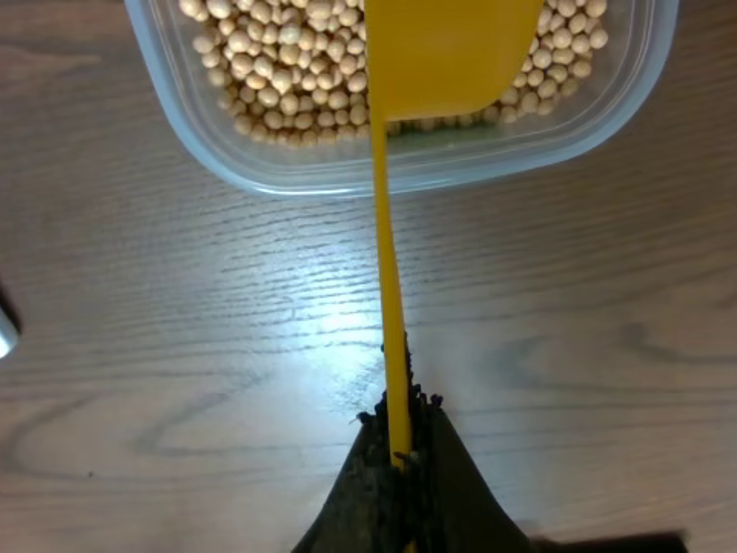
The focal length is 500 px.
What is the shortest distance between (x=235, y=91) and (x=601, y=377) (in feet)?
0.84

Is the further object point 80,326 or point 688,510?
point 688,510

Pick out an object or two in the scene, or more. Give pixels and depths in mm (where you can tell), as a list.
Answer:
- tub [290, 154]: 182 mm
- scoop [450, 54]

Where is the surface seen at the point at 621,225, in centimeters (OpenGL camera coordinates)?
(13.1, 2.7, -25.1)

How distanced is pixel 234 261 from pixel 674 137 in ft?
0.75

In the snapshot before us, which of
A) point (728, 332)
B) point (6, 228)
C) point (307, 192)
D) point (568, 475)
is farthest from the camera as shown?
point (568, 475)

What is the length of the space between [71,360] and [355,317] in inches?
6.71

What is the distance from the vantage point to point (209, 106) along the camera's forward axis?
168 millimetres

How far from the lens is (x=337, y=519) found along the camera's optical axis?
2.39 inches

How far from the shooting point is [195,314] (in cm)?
28.3

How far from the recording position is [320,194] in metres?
0.17

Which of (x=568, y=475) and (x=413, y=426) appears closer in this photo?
(x=413, y=426)

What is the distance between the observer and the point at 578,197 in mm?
245

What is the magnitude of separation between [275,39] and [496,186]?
0.411 ft

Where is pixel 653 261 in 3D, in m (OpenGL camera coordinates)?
(0.154, 0.008, -0.261)

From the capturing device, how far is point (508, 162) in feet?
0.54

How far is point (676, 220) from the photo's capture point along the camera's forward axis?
24.9 cm

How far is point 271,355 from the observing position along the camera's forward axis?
295mm
